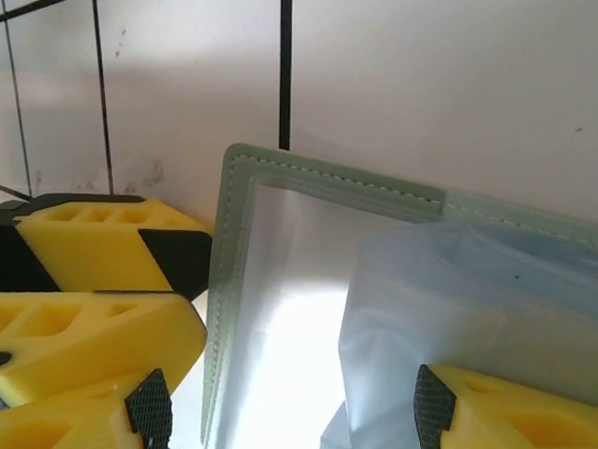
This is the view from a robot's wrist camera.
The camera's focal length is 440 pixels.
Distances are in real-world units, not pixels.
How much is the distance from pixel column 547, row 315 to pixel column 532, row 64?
4.7 cm
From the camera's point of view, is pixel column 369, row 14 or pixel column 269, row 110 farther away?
pixel column 269, row 110
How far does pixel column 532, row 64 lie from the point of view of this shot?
8.0 cm
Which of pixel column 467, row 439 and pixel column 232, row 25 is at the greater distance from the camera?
pixel column 232, row 25
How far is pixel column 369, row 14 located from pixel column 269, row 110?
3.7 cm
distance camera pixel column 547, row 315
8.5 cm
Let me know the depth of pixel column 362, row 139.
10.4 cm
